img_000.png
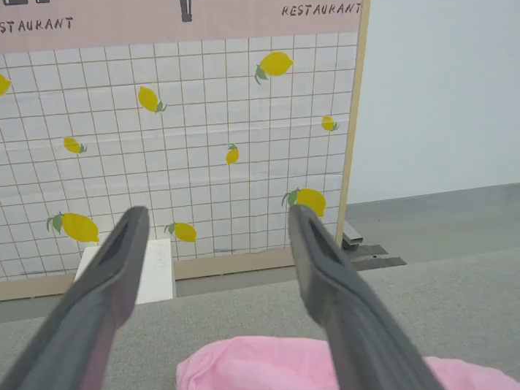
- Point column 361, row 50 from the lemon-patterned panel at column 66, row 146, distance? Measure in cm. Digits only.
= 68.1
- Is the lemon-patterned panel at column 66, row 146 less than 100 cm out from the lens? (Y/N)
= Y.
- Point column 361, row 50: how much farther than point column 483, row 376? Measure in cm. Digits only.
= 53.5
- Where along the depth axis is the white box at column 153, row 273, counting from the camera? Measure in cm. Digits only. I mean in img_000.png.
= 77.6
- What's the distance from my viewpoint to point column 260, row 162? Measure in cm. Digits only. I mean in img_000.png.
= 87.2
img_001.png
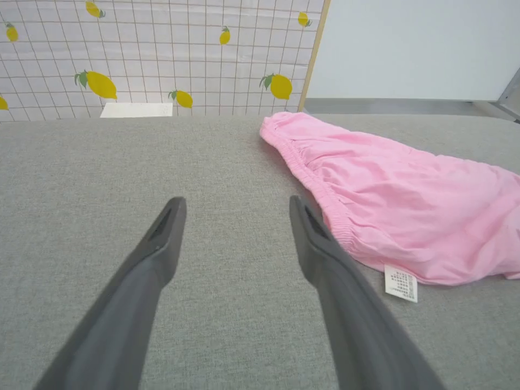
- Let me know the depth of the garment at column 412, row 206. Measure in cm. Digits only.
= 26.3
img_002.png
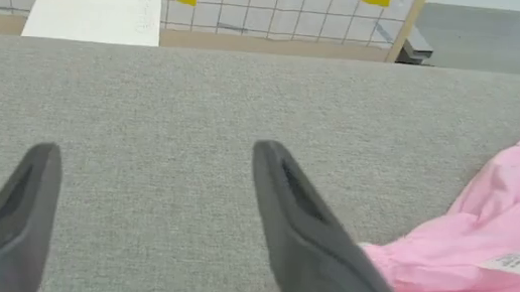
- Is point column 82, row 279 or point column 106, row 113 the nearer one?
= point column 82, row 279
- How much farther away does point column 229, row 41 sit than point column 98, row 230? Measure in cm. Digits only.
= 70.7
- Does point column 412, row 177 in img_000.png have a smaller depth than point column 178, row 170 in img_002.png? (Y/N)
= N.
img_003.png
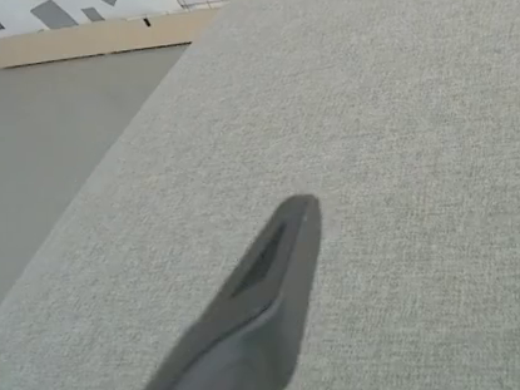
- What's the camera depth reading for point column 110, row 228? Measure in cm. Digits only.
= 33.5
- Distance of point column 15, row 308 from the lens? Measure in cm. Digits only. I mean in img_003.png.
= 33.2
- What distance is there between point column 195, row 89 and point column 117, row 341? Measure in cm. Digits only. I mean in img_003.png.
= 17.6
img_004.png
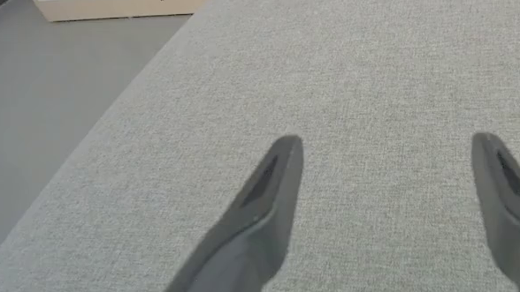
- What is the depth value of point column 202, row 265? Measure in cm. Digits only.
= 7.6
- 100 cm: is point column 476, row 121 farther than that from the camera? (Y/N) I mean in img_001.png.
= N.
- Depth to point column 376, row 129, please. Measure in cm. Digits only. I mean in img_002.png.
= 37.1
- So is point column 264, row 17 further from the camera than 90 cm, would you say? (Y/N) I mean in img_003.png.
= N.
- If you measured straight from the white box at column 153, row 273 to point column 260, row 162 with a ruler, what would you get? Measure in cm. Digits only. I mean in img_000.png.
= 35.9
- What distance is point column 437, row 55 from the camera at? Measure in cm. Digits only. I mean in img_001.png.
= 117.9
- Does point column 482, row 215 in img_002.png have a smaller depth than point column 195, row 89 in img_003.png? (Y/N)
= Y.
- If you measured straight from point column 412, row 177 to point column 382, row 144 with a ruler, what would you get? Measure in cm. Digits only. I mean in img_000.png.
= 17.4
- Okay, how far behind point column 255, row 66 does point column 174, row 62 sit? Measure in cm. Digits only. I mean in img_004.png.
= 6.1
